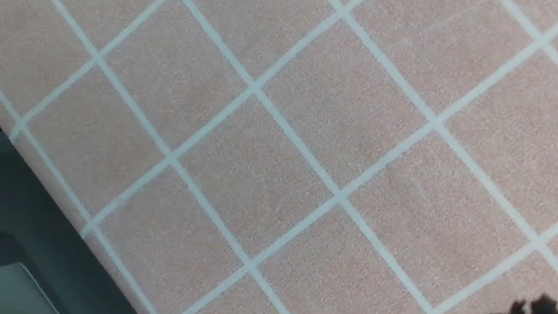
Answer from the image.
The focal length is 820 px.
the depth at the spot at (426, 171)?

0.272 m.

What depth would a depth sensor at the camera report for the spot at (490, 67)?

0.269 m.

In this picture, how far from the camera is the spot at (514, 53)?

0.267 m.

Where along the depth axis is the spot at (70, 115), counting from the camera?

0.304 m.

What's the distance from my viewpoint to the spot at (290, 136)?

0.284 m.

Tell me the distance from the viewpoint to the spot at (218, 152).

0.290 m.

